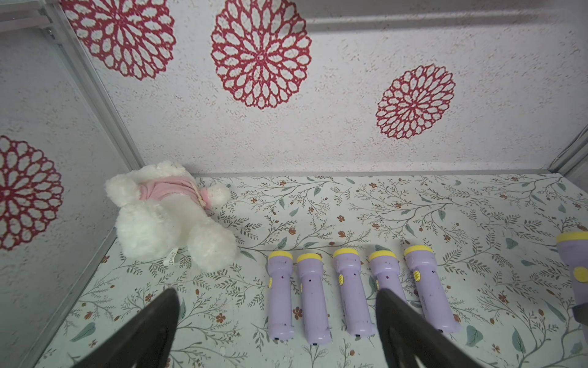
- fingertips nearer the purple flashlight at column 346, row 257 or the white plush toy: white plush toy
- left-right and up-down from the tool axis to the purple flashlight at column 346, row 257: right 4.5 inches, down 7.2 inches
